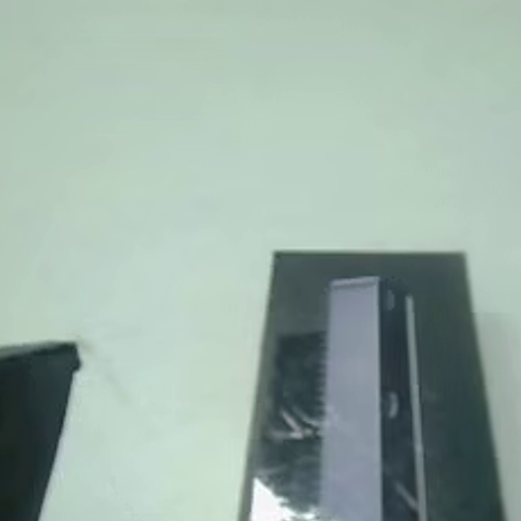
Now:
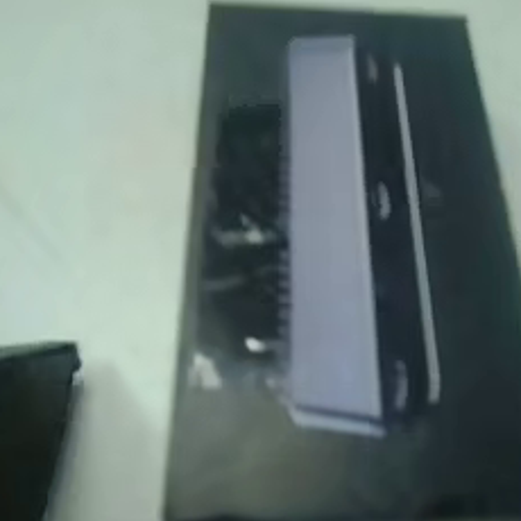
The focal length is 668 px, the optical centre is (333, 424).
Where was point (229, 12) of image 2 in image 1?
[289, 258]
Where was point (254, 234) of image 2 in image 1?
[297, 433]
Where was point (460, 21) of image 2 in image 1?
[460, 255]
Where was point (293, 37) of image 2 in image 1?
[333, 279]
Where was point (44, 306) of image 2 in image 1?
[144, 477]
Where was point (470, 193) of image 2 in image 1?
[460, 396]
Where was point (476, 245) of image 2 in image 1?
[462, 437]
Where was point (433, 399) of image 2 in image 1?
out of view
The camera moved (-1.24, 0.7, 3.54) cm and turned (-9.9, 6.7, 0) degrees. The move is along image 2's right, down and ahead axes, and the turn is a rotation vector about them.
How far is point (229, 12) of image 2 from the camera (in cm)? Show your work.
Same point in image 1: (289, 258)
Lens distortion: small
Without the rotation = (289, 258) rotated by (9.9, -6.7, 0) degrees = (204, 125)
Parallax in y = 125 − 12 = 113 px
Pixels from centre = 125 − 424 = -299 px
Depth = (focal length × move down − pixels from centre × move ahead) ÷ parallax = (668 × 0.7 − (-299) × 3.54) ÷ 113 = (467.6 − (-1058.46)) ÷ 113 = 1526.06 ÷ 113 = 13.5 cm
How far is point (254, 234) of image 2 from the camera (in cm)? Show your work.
Same point in image 1: (297, 433)
Lens distortion: small
Without the rotation = (297, 433) rotated by (9.9, -6.7, 0) degrees = (217, 316)
Parallax in y = 316 − 234 = 82 px
Pixels from centre = 316 − 424 = -108 px
Depth = (focal length × move down − pixels from centre × move ahead) ÷ parallax = (668 × 0.7 − (-108) × 3.54) ÷ 82 = (467.6 − (-382.32)) ÷ 82 = 849.92 ÷ 82 = 10.4 cm
